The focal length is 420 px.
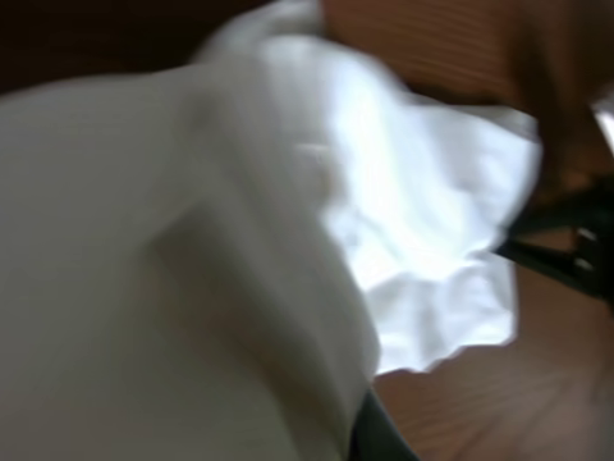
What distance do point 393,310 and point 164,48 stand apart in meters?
0.188

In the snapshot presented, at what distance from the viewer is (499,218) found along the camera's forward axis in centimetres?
27.6

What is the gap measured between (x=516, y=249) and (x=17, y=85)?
28.9cm

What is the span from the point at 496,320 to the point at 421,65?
18.6 cm

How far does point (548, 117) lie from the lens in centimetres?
33.9

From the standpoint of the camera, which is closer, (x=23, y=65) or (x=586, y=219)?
(x=23, y=65)

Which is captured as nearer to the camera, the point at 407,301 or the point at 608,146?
the point at 407,301

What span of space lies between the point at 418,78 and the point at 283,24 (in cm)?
10.0

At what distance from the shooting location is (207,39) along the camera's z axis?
0.194 meters

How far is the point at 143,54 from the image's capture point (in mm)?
181

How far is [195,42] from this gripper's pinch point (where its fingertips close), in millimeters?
163

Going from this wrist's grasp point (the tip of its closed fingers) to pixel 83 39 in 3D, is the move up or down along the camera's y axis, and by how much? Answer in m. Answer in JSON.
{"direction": "up", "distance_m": 0.111}

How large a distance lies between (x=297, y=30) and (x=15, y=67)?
0.411 feet

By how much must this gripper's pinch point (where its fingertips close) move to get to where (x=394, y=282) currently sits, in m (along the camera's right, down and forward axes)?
(0.052, -0.002, 0.159)

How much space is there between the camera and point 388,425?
6.2 centimetres

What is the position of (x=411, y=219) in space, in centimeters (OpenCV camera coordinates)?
(6.1, -0.6, 24.2)

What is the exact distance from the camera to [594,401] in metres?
0.429

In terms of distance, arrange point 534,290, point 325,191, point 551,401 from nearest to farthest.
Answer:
point 325,191, point 534,290, point 551,401

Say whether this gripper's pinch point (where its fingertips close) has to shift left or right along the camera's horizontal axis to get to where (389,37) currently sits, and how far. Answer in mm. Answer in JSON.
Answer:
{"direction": "right", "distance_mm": 48}

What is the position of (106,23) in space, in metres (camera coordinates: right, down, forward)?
(-0.083, -0.086, 0.173)

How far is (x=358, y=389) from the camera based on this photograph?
73 mm

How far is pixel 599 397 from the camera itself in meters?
0.434

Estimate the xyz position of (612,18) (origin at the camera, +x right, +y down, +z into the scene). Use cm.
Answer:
(28.6, -19.9, 37.7)

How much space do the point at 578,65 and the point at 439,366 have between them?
11.36 inches

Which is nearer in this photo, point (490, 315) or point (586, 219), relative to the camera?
point (586, 219)

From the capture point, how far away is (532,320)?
354 mm

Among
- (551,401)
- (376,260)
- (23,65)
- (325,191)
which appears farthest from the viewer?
(551,401)
